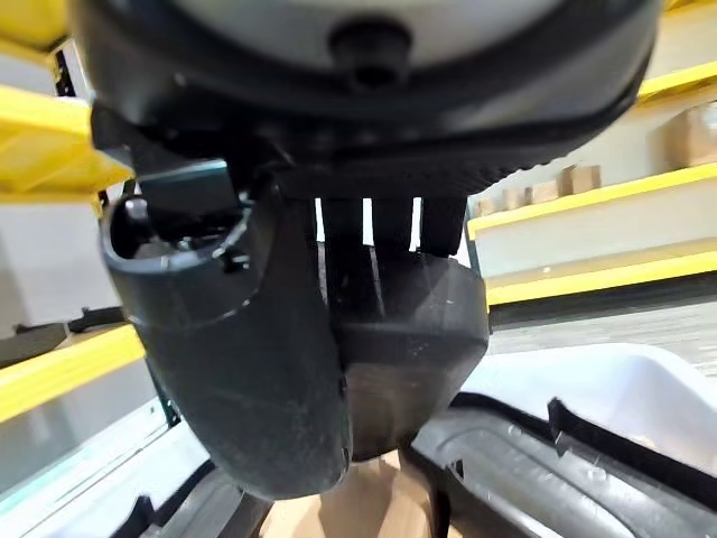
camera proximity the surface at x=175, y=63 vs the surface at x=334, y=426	The surface at x=175, y=63.
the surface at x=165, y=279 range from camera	2 in.
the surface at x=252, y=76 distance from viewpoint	2 in.
